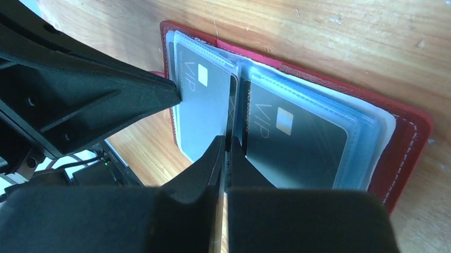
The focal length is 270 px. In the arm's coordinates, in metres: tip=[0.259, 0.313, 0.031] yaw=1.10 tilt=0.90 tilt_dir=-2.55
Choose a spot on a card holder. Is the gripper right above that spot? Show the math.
Card holder: at (403, 150)
Spot straight below the gripper: (244, 134)
Gap right in the image ~ 0.079 m
Gap up in the image ~ 0.032 m, ignoring height (the point only appears below the landing spot because of the viewpoint)
Image right, in the arm's axes = (cos(yaw), sin(yaw)) = (cos(1.10), sin(1.10)) = (0.454, 0.891)
Image up, in the arm's axes = (-sin(yaw), cos(yaw)) = (-0.891, 0.454)
Move = gap right * image right + gap up * image up = 0.079 * (0.454, 0.891) + 0.032 * (-0.891, 0.454) = (0.007, 0.085) m
New position = tip + move = (0.259, 0.313) + (0.007, 0.085) = (0.266, 0.398) m
Distance to move = sqrt(0.007**2 + 0.085**2) = 0.085 m
Lined up (within 0.02 m)? 0.085 >= 0.02, so no
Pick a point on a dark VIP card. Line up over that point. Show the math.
Dark VIP card: at (293, 143)
Spot straight below the gripper: (244, 134)
Gap right in the image ~ 0.041 m
Gap up in the image ~ 0.020 m, ignoring height (the point only appears below the landing spot because of the viewpoint)
Image right, in the arm's axes = (cos(yaw), sin(yaw)) = (cos(1.10), sin(1.10)) = (0.454, 0.891)
Image up, in the arm's axes = (-sin(yaw), cos(yaw)) = (-0.891, 0.454)
Move = gap right * image right + gap up * image up = 0.041 * (0.454, 0.891) + 0.020 * (-0.891, 0.454) = (0.001, 0.046) m
New position = tip + move = (0.259, 0.313) + (0.001, 0.046) = (0.260, 0.359) m
Distance to move = sqrt(0.001**2 + 0.046**2) = 0.046 m
Lined up already (within 0.02 m)? 0.046 >= 0.02, so no
